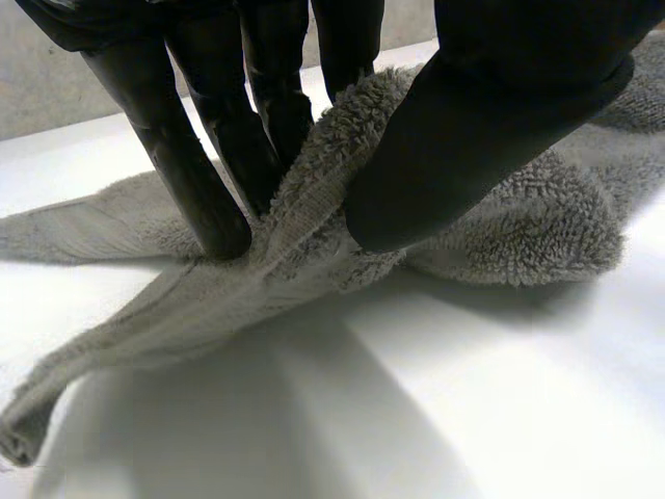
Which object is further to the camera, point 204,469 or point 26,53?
point 26,53

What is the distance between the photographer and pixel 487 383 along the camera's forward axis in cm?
20.6

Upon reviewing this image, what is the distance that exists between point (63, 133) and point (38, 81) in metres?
0.080

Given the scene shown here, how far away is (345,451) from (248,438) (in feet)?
0.156

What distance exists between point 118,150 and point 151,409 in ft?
1.371

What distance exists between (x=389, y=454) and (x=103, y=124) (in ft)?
2.102

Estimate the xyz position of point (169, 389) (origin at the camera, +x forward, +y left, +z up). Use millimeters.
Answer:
(221, 89, -74)

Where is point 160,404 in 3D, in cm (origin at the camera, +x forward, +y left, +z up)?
(21.5, 9.2, -8.1)

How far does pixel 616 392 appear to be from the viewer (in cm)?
19.6

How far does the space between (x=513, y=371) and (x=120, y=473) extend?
0.199 meters

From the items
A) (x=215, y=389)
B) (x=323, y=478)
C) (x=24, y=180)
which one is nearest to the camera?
(x=323, y=478)

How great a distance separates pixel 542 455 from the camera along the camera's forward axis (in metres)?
0.179

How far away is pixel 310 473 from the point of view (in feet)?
0.601

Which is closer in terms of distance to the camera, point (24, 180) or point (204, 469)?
point (204, 469)

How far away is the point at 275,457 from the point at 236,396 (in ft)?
0.132

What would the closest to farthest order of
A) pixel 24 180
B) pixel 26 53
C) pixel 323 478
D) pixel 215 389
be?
pixel 323 478
pixel 215 389
pixel 24 180
pixel 26 53

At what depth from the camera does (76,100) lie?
0.619 m

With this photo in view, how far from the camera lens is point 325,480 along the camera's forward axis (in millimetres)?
180

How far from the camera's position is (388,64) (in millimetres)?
760

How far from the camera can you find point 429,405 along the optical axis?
0.201 metres

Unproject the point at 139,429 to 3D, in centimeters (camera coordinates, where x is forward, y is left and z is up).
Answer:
(20.6, 9.8, -9.0)

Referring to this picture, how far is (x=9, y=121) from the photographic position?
59.2cm

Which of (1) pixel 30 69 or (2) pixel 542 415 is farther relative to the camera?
(1) pixel 30 69
